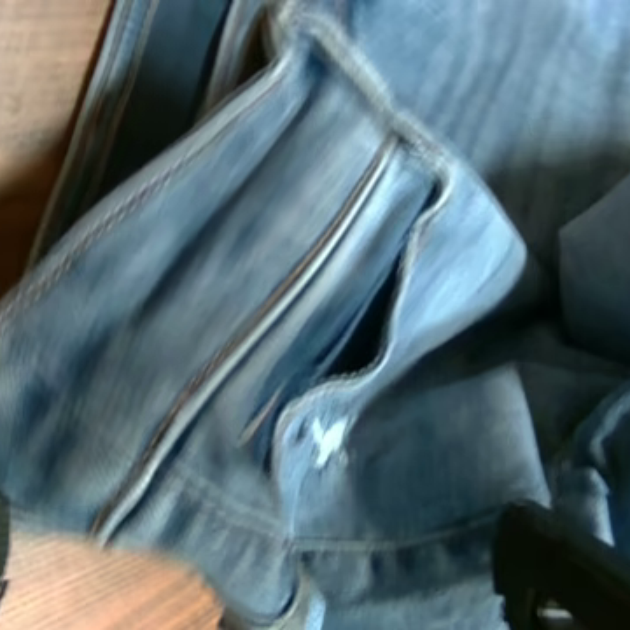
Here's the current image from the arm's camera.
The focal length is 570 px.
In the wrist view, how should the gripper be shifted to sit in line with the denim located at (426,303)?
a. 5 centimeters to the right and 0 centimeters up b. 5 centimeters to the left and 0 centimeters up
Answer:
a
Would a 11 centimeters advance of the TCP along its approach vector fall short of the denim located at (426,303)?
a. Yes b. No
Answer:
b
